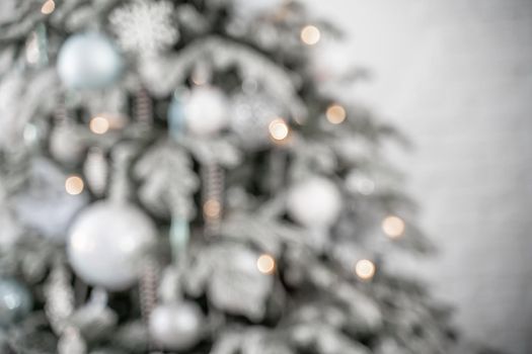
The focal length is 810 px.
How far away from the viewer does the pale blue ornament at [88, 62] sit?
92.2 cm
The spot at [338, 64] or the spot at [100, 253], farther from camera?
the spot at [338, 64]
Please estimate how far the spot at [100, 253] lies from the round bauble at [109, 244].
1.4 cm
